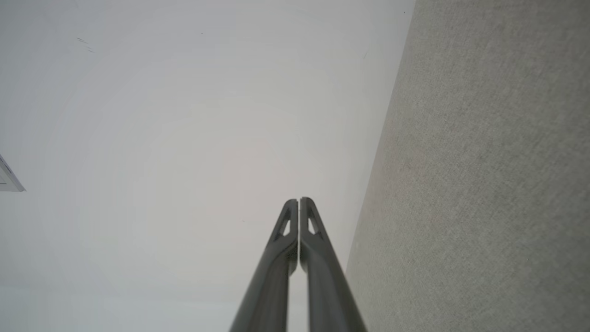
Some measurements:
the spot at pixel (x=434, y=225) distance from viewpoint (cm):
20.8
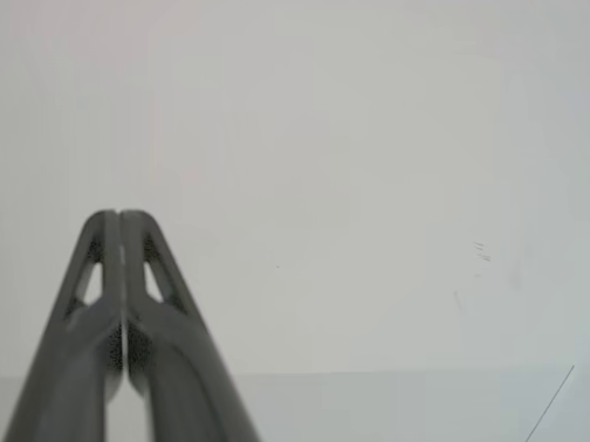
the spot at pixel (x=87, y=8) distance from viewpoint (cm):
46.8
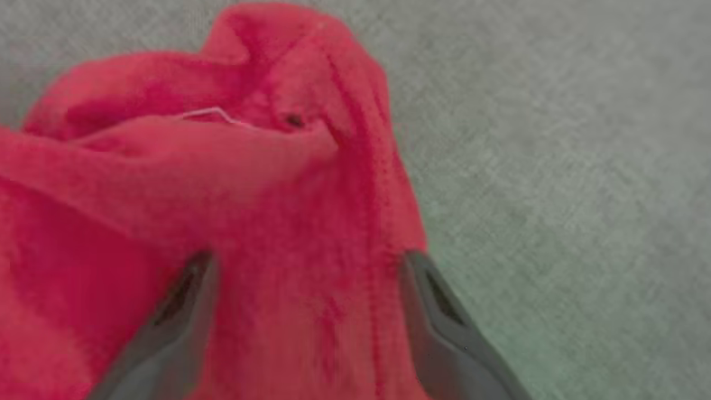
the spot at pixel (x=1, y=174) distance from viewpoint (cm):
9.6
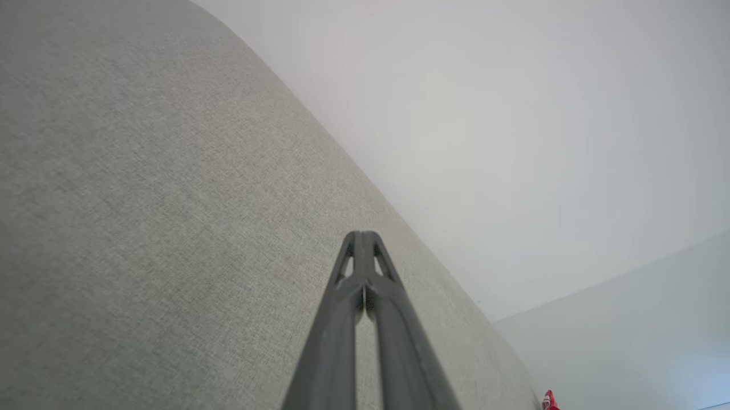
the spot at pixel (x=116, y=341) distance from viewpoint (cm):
12.7
